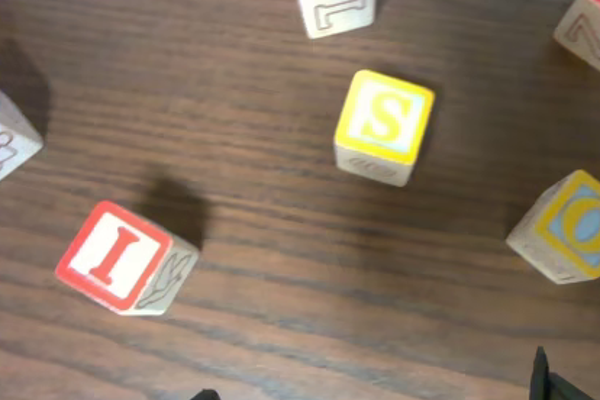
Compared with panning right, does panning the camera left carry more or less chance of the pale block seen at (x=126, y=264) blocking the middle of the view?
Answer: more
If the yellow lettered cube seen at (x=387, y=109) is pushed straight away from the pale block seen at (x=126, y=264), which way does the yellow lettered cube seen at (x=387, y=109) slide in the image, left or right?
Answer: right
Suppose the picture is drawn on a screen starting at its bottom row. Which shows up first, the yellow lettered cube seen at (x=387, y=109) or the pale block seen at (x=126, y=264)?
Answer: the pale block
